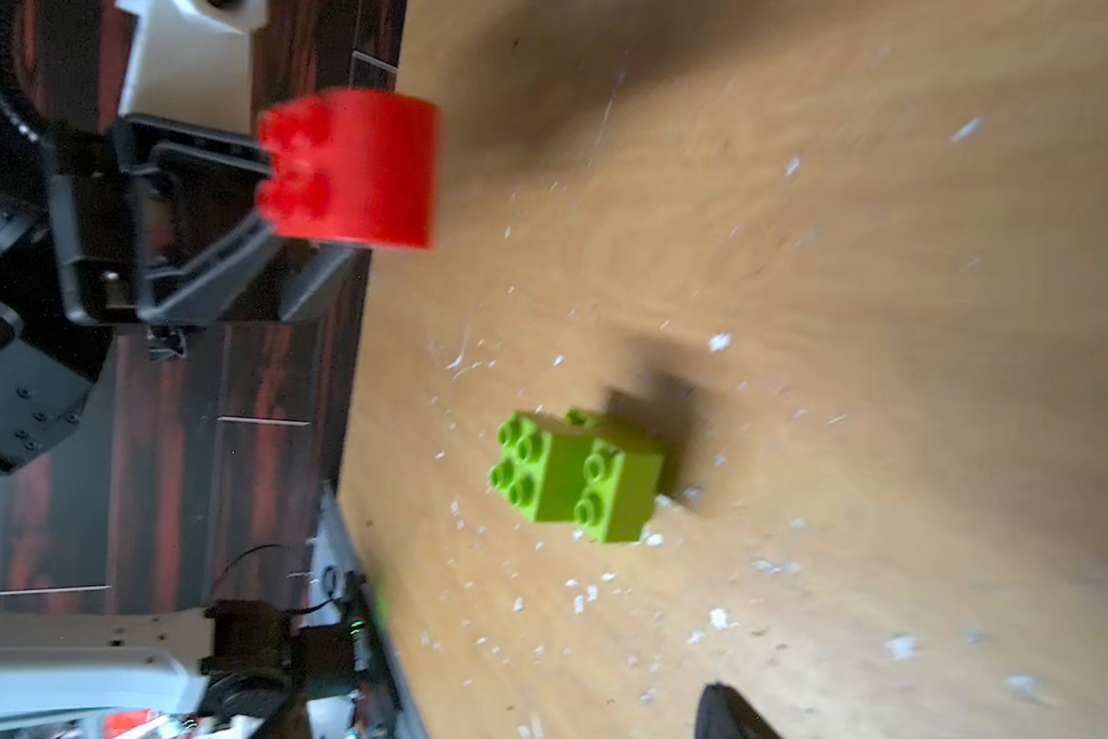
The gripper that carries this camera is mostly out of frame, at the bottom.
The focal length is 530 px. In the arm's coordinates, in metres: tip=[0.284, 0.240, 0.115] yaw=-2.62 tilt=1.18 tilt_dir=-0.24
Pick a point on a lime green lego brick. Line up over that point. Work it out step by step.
Lime green lego brick: pixel (614, 508)
Going straight down, the gripper lands at: (840, 660)
Gap right in the picture ≈ -0.050 m
Gap up in the picture ≈ 0.040 m
Picture right, in the arm's axes = (cos(yaw), sin(yaw)) = (cos(-2.62), sin(-2.62)) = (-0.867, -0.498)
Picture up, in the arm's axes = (-sin(yaw), cos(yaw)) = (0.498, -0.867)
Move = gap right * picture right + gap up * picture up = -0.050 * (-0.867, -0.498) + 0.040 * (0.498, -0.867) = (0.063, -0.010) m
Goal = tip + move = (0.284, 0.240) + (0.063, -0.010) = (0.347, 0.230) m
Length of the move = sqrt(0.063^2 + (-0.010)^2) = 0.064 m
Lined up already (within 0.02 m)? 0.064 >= 0.02, so no
